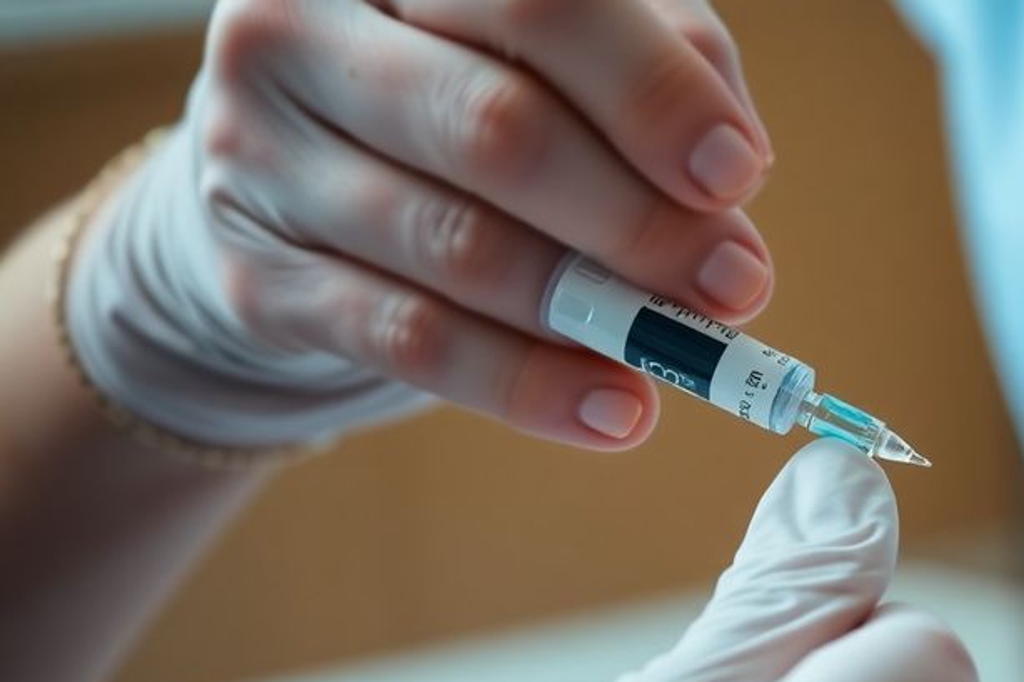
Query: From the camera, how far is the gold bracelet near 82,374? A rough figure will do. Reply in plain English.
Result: Roughly 67 cm from the viewpoint.
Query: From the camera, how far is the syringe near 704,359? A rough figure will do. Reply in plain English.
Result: Roughly 54 cm from the viewpoint.
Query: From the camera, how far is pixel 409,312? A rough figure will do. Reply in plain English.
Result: Roughly 58 cm from the viewpoint.
